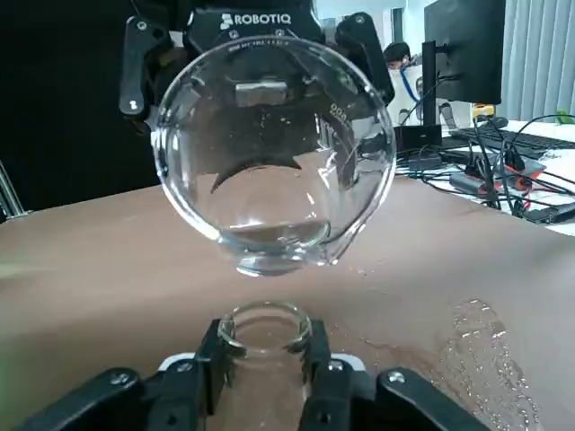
Input: Find which of the conical flask at 264,338 and the surface at 408,347 lies farther from the camera.
Output: the surface at 408,347
Input: Of the two, the surface at 70,19 and the surface at 411,242, which is closest to the camera?
Output: the surface at 411,242
Input: The surface at 248,88 — depth? Roughly is fine.
Output: 8 inches
Input: The surface at 2,210 is how far from the camera? Roughly is fine.
Output: 45 inches
